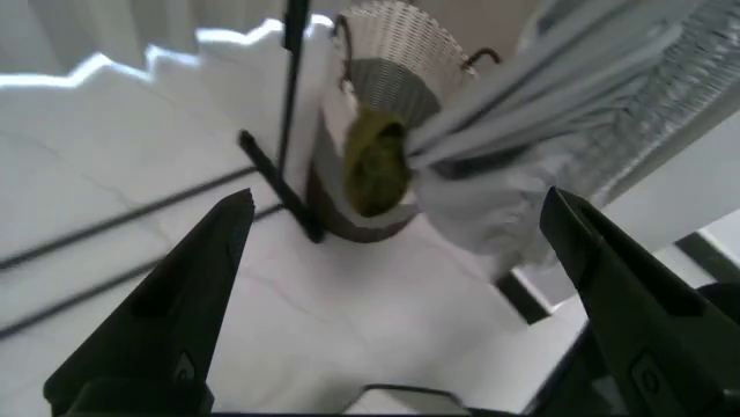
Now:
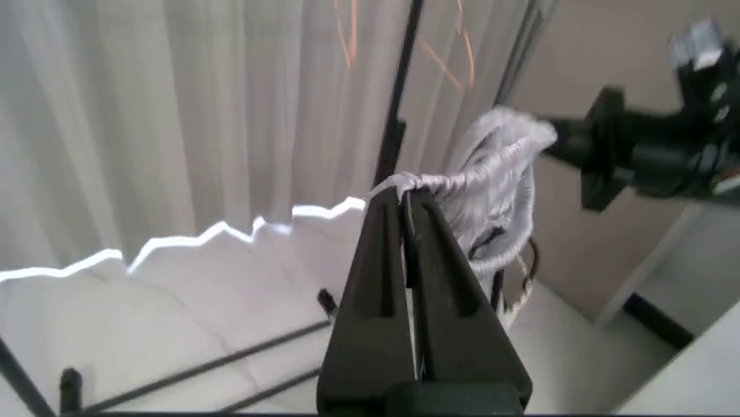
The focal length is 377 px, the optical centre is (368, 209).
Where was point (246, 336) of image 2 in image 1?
[153, 188]
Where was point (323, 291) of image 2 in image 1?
[243, 133]
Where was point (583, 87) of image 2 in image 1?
out of view
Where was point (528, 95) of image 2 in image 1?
out of view
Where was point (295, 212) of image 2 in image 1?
[202, 38]
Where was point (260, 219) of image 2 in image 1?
[154, 49]
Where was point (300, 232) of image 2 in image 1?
[209, 62]
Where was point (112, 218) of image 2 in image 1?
out of view
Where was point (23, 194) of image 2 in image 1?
out of view
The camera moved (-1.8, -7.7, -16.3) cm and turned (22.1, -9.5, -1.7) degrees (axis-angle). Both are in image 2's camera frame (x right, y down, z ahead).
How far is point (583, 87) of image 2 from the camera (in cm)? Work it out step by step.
Same point in image 1: out of view, so can't triangulate
Depth ~ 140.6 cm
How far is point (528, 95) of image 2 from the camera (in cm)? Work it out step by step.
Same point in image 1: out of view, so can't triangulate
Depth ~ 157.4 cm
